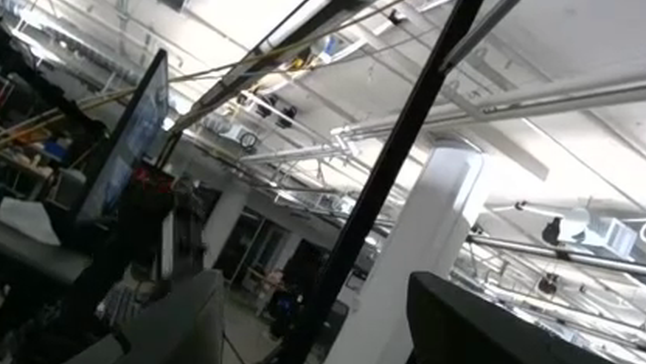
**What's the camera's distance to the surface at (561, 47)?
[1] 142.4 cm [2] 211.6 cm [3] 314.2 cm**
[3]

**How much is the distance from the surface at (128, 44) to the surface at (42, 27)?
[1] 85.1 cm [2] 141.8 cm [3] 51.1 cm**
[1]

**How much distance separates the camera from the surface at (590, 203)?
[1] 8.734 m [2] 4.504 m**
[2]

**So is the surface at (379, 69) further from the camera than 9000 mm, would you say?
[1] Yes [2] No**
[2]

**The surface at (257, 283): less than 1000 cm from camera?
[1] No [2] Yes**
[2]

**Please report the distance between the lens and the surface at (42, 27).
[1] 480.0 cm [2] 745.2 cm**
[1]

